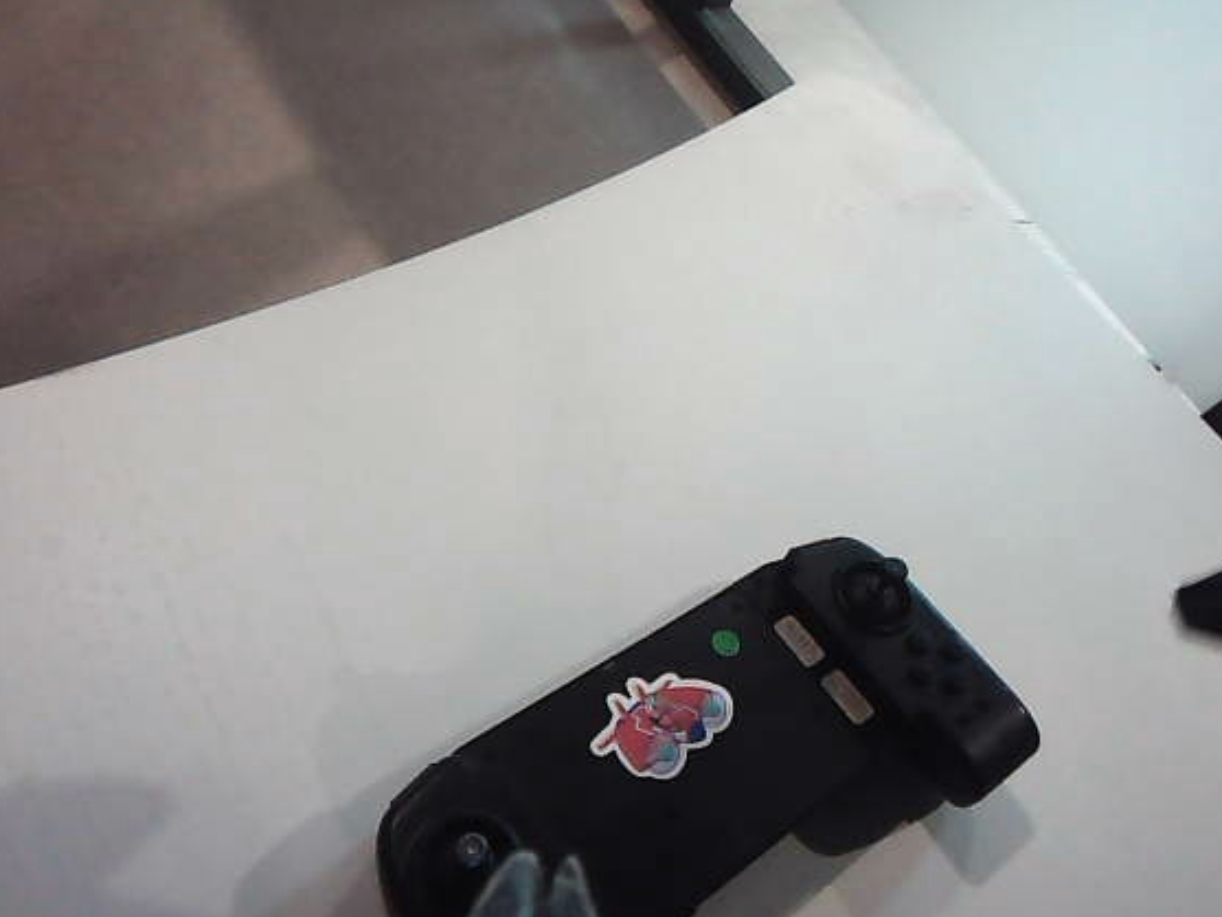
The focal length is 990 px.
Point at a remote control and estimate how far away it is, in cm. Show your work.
Location: (707, 755)
Endpoints: (385, 903), (966, 639)
Span in pixels = sqrt((966 - 385)**2 + (903 - 639)**2) = 638 px
True span ~ 21.5 cm
Depth = focal length * true span / span in pixels = 990 * 21.5 / 638 = 33.4 cm
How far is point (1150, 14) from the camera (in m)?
1.13
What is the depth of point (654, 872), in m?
0.30
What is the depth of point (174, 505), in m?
0.34
